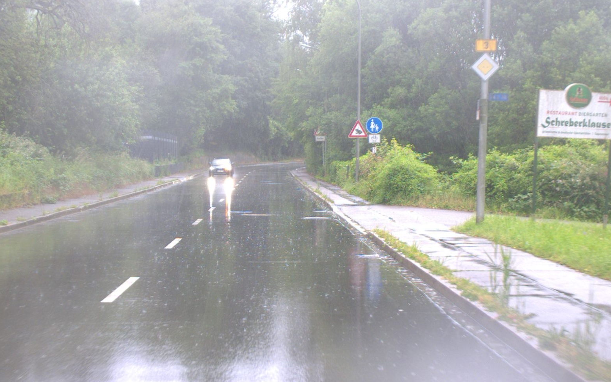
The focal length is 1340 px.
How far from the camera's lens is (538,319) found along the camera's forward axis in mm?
11975

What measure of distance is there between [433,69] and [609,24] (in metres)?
9.91

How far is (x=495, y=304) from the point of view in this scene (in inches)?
517

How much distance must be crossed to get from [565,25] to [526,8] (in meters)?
2.19

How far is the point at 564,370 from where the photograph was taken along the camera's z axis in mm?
9410

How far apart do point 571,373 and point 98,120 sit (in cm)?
5064

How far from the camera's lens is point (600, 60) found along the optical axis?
2488 inches

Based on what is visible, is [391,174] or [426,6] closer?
[391,174]

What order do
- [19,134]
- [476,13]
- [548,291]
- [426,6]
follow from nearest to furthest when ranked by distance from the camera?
[548,291]
[19,134]
[476,13]
[426,6]

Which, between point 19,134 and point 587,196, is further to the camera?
point 19,134

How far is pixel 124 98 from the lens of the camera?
2284 inches

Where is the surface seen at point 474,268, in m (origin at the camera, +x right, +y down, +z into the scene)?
(2.22, 1.01, 17.73)

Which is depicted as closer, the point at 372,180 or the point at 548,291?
the point at 548,291

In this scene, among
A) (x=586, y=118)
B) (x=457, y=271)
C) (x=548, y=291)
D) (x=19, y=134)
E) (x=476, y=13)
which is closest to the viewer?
(x=548, y=291)

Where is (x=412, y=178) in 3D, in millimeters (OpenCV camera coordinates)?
(3326, -397, 41967)

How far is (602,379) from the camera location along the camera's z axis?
8.67 m

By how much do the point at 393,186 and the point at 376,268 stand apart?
6.60m

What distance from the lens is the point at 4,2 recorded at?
142ft

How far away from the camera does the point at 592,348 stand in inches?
365

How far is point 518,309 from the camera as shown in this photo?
40.2 feet

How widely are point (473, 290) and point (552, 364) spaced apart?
4.78 meters

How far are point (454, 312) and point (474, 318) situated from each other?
28cm

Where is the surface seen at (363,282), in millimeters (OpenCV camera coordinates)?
(2430, 3813, 56286)
